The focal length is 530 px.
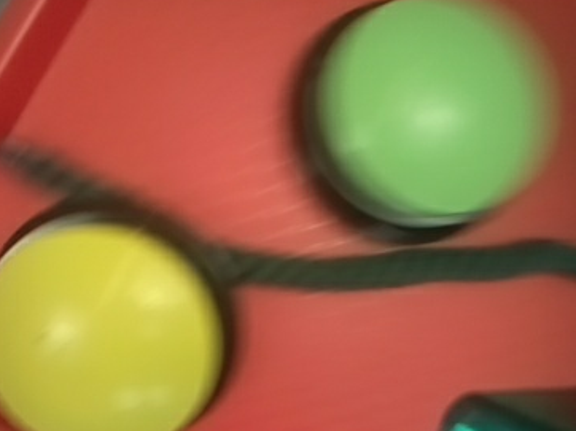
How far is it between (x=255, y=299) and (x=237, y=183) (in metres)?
0.040

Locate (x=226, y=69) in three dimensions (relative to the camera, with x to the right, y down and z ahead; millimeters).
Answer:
(-21, -50, 186)

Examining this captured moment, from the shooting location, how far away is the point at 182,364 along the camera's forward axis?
13.7 centimetres

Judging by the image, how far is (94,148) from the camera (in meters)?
0.175

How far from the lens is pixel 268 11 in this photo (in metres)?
0.191

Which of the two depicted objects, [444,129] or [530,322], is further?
[530,322]

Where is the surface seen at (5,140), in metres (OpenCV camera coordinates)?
(-0.091, -0.025, 0.166)

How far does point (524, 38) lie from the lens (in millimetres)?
208

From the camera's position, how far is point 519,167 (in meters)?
0.168

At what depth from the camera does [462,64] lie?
16.6 centimetres

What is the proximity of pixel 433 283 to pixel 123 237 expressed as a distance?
112mm

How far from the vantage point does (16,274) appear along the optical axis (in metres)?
0.133

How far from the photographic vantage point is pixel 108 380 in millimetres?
133

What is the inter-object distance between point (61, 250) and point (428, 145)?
0.109 metres

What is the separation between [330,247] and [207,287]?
5.5 centimetres

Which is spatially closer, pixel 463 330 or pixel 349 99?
pixel 349 99

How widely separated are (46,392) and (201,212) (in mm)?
76

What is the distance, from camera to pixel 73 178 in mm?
164

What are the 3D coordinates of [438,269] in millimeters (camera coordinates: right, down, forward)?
(53, 19, 189)

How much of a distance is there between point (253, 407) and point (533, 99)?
0.135 metres
